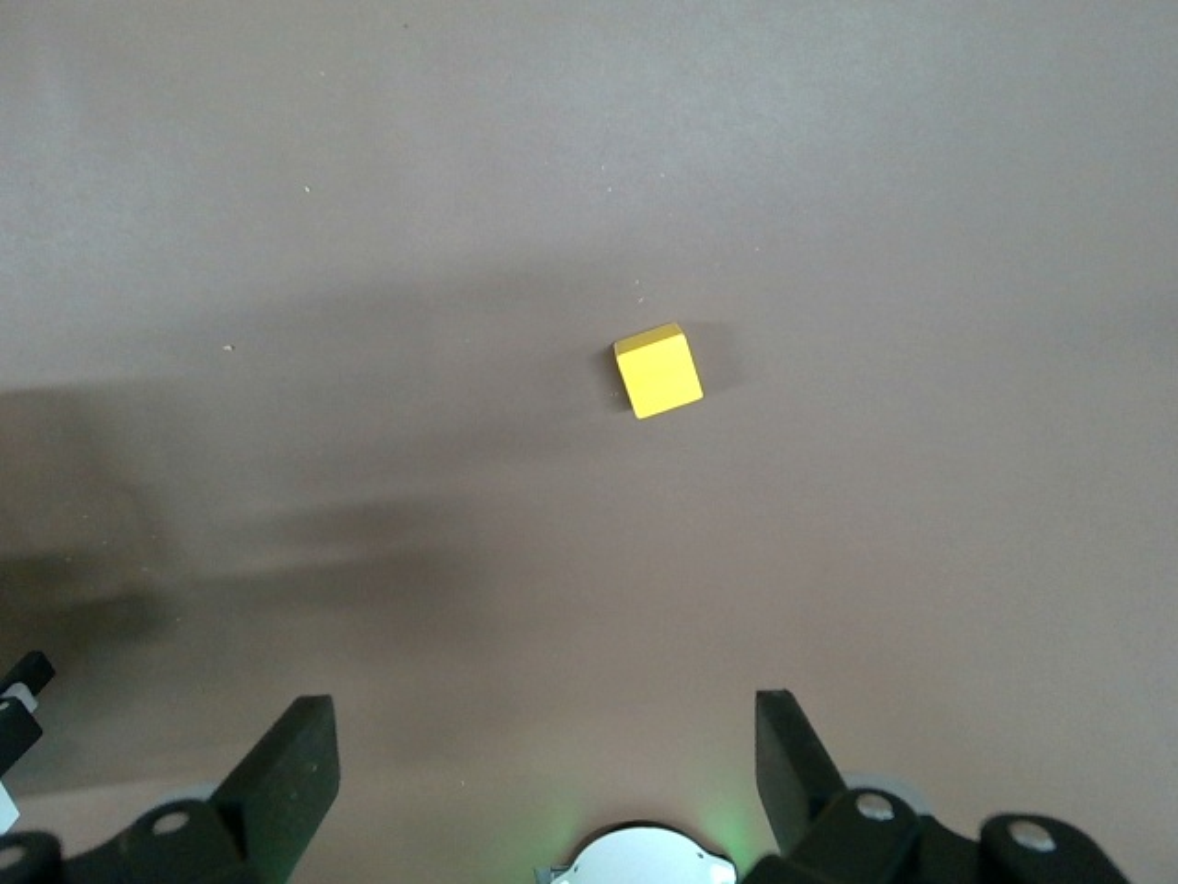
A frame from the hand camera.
[request] Find the distance between the block at (659, 371) and the camera. Answer in cm. Return JSON.
[reply] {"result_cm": 50.2}
[request] is the block at (659, 371) thinner than 6.9 cm across
Return JSON.
[reply] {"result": true}
